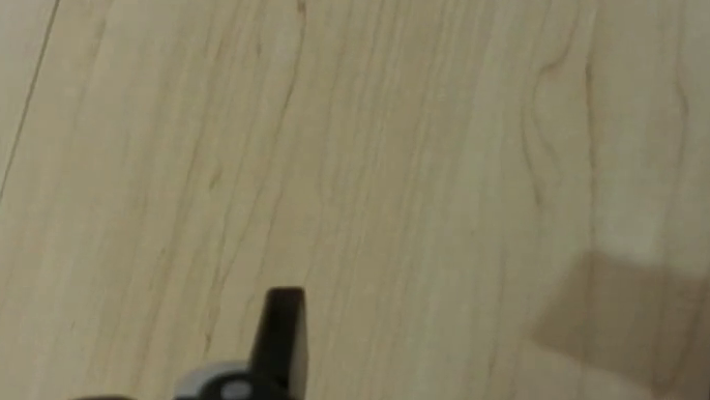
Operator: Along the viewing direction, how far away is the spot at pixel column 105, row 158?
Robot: 319 millimetres.
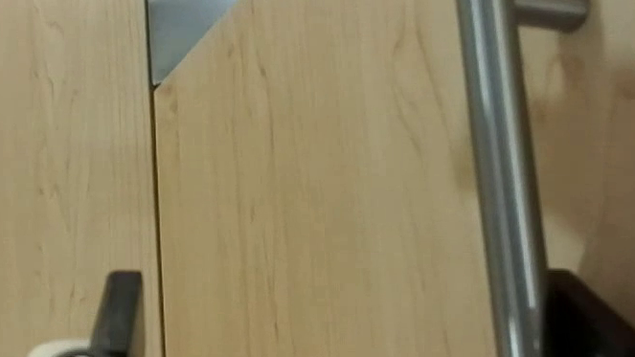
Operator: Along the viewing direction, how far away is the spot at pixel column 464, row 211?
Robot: 386 millimetres.
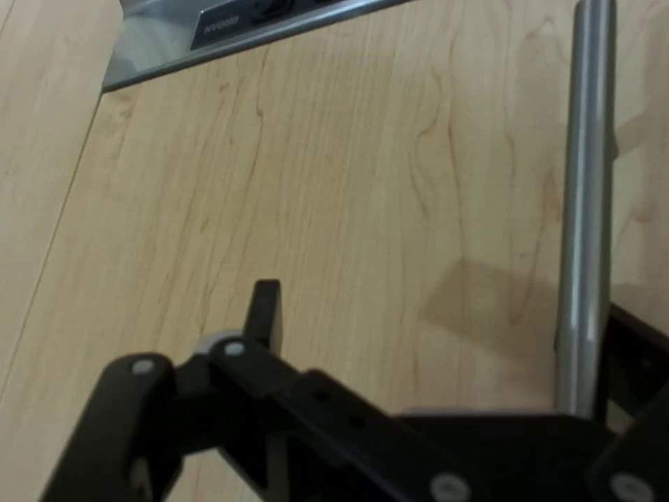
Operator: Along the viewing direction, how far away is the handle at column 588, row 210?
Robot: 135 millimetres.
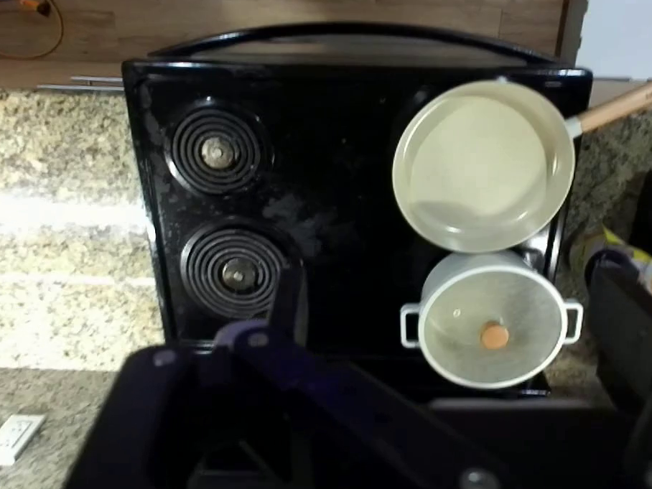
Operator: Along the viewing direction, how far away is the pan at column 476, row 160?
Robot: 747 millimetres.
